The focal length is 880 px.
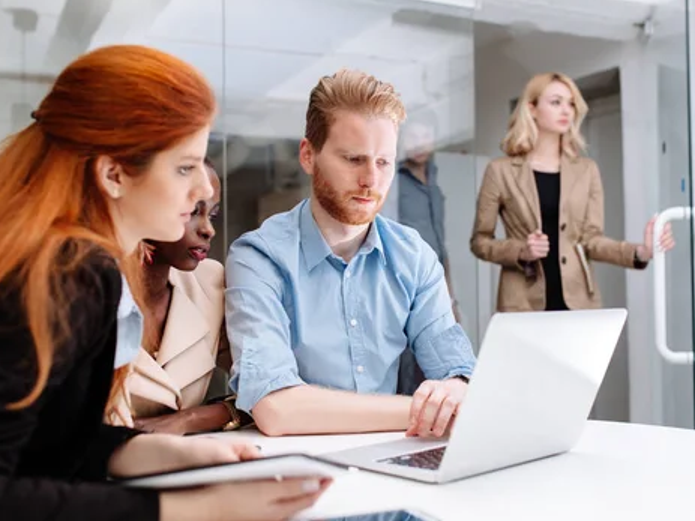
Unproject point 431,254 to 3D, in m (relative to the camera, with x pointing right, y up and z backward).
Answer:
(0.20, 0.01, -2.10)

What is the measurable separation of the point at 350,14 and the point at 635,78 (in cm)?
151

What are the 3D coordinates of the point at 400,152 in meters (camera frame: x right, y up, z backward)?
(0.21, 0.43, -3.48)

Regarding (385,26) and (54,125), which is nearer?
(54,125)

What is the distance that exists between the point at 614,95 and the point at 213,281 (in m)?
2.89

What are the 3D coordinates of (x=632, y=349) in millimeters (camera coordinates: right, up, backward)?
(1287, -400, -3986)

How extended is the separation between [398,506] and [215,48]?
2349 millimetres

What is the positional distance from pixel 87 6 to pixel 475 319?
1.90 metres

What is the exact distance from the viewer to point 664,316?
3199 mm

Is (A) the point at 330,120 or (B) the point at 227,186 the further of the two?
(B) the point at 227,186

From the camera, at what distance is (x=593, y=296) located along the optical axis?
143 inches

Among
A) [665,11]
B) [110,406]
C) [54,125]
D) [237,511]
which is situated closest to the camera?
[237,511]

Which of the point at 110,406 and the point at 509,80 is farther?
the point at 509,80

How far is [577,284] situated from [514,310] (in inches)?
12.3

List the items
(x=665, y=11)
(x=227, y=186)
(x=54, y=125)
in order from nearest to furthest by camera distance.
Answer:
(x=54, y=125)
(x=227, y=186)
(x=665, y=11)

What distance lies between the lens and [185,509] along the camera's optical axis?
868mm

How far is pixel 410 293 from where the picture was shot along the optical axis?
2008 millimetres

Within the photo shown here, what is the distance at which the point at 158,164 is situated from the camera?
1082mm

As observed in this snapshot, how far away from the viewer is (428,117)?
356 cm

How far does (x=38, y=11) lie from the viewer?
2.79m

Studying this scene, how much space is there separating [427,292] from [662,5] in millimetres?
2420

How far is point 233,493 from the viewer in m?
0.89

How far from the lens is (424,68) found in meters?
3.54
